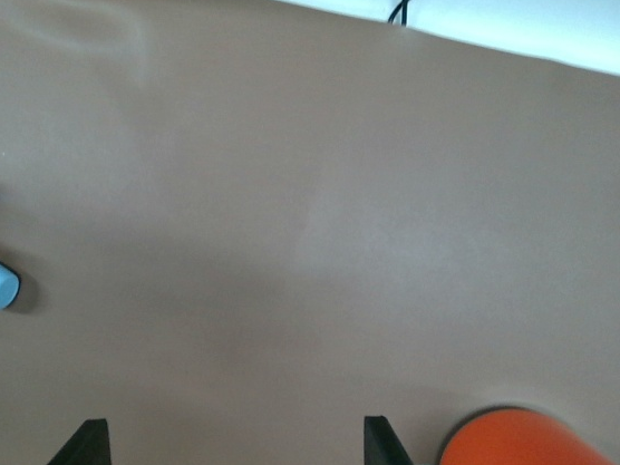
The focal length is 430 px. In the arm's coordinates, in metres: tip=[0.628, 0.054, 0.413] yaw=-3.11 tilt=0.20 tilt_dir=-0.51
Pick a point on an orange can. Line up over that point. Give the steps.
Orange can: pixel (504, 451)
Spot straight below the gripper: (309, 306)
Offset right in the image: about 0.208 m
Offset up in the image: about -0.140 m
Image right, in the arm's axes = (cos(yaw), sin(yaw)) = (cos(-3.11), sin(-3.11)) = (-1.000, -0.032)
Image up, in the arm's axes = (-sin(yaw), cos(yaw)) = (0.032, -1.000)
Move = offset right * image right + offset up * image up = 0.208 * (-1.000, -0.032) + (-0.140) * (0.032, -1.000) = (-0.212, 0.133) m
New position = tip + move = (0.628, 0.054) + (-0.212, 0.133) = (0.416, 0.187) m
Distance to move = sqrt((-0.212)^2 + 0.133^2) = 0.250 m
Lined up before the move (within 0.02 m)? 0.250 >= 0.02, so no
